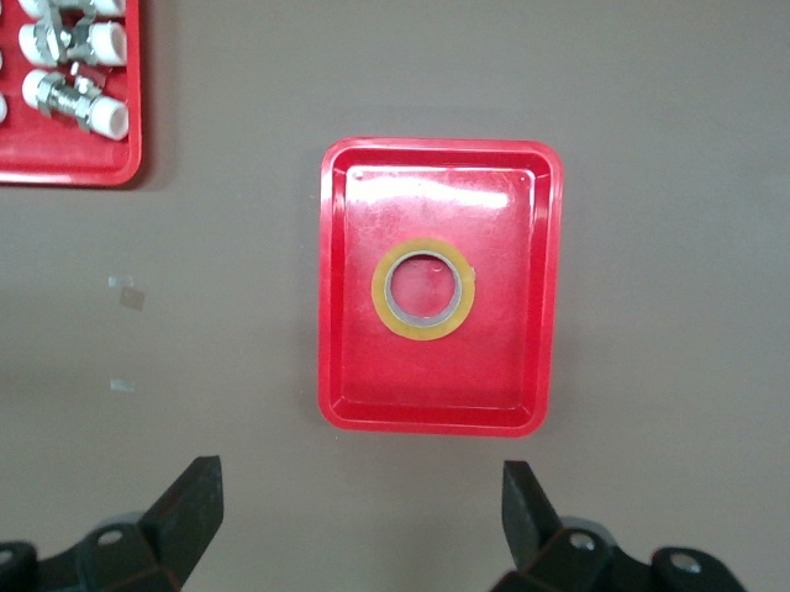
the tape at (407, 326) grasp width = 11.6 cm.
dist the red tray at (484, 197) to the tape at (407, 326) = 17.1 cm.
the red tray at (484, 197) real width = 26.3 cm.
